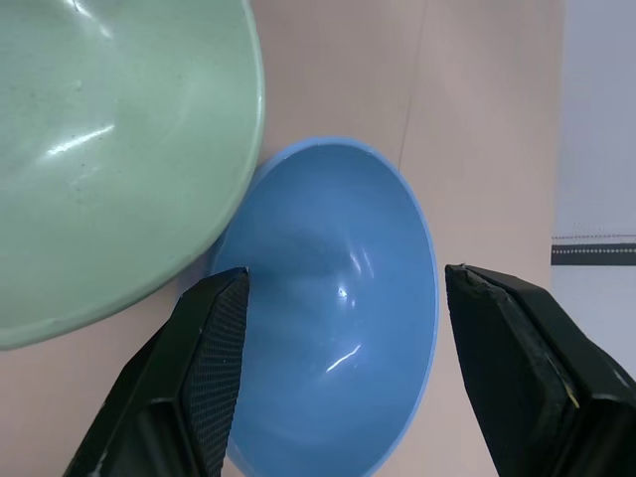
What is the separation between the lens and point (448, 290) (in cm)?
10.4

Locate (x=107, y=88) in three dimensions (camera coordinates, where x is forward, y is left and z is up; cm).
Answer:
(13.0, 6.9, 5.0)

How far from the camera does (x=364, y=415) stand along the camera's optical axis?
7.54 inches

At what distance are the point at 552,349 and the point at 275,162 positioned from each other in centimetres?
10.1

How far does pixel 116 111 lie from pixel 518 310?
132mm

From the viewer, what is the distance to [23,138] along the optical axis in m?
0.12

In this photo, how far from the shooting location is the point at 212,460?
6.9 centimetres

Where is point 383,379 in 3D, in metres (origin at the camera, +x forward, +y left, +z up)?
(0.203, -0.036, -0.073)

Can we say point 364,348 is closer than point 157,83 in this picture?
No

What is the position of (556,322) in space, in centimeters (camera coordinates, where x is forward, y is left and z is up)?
(6.6, -4.1, -1.4)

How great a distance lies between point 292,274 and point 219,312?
0.379 ft

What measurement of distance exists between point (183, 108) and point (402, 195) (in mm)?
107

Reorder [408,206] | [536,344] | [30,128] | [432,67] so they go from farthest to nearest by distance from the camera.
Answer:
[432,67] > [408,206] > [30,128] > [536,344]

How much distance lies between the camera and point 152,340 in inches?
2.65

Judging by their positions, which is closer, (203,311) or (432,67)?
(203,311)

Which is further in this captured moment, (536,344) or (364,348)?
(364,348)

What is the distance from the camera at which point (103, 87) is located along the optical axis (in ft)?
0.43

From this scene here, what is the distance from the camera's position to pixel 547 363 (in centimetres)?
6.1

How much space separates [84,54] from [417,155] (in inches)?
8.72

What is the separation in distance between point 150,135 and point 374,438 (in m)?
0.16

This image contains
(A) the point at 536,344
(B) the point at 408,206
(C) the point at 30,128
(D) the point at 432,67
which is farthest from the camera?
(D) the point at 432,67

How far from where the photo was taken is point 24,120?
11.8cm

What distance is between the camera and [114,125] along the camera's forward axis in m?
0.13
